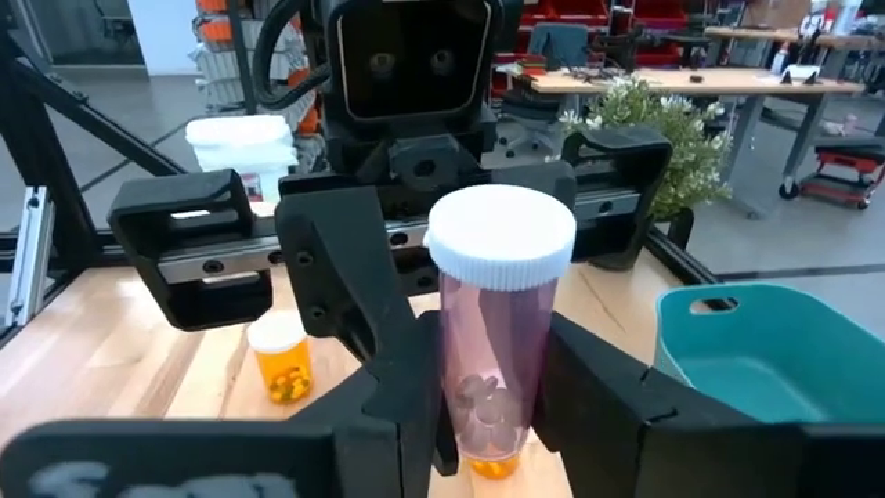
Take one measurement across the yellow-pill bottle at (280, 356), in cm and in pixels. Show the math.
Actual size ≈ 3.9 cm
Endpoints: (259, 365), (308, 346)
Size in pixels = √((308 - 259)² + (365 - 346)²) = 53 px
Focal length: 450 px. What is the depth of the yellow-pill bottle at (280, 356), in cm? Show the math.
Distance = focal length × actual size / size in pixels = 450 × 3.9 / 53 = 33.1 cm
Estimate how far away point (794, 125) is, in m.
2.888
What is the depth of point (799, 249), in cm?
238.0
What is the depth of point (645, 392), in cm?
6.5
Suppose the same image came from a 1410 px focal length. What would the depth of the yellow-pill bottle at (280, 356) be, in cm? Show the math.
Distance = focal length × actual size / size in pixels = 1410 × 3.9 / 53 = 103.8 cm
